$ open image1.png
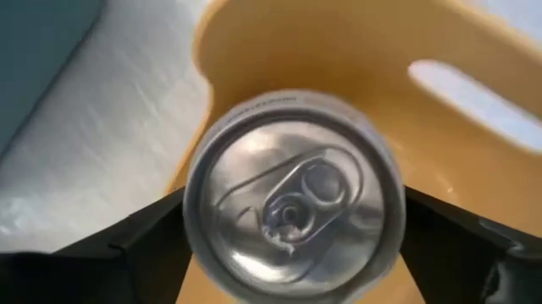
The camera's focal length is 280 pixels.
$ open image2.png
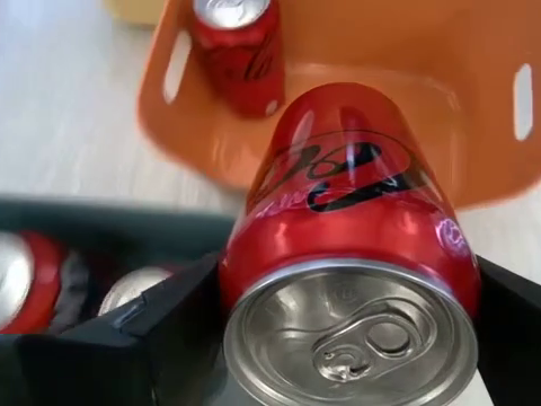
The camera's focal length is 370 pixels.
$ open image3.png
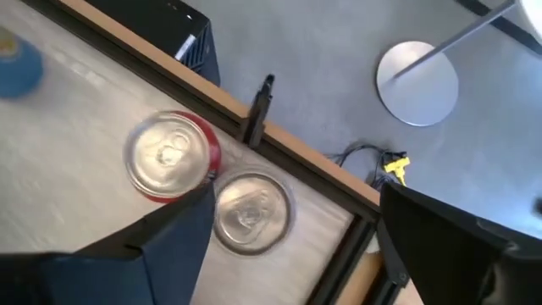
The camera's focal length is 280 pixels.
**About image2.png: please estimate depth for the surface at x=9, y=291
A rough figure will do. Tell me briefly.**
I'd estimate 22 cm.

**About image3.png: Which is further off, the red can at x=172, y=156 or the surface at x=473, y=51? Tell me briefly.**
The surface at x=473, y=51 is more distant.

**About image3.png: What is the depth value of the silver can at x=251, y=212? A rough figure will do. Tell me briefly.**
That's 31 cm.

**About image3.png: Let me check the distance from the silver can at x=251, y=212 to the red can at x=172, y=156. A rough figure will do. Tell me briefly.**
Roughly 15 cm.

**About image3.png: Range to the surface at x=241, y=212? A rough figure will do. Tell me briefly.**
31 cm or so.

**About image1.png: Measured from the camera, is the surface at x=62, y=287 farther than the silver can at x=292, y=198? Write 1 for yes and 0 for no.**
0

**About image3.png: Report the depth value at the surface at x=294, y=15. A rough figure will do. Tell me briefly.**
The camera is 132 cm from the surface at x=294, y=15.

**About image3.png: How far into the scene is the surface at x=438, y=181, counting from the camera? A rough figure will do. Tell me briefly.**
The camera is 134 cm from the surface at x=438, y=181.

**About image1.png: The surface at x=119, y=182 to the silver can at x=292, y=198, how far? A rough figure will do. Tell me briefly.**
About 19 cm apart.

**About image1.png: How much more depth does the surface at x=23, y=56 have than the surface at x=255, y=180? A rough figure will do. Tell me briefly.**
The gap is 9 cm.

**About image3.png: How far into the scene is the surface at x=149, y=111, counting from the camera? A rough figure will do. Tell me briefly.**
Maybe 30 cm.

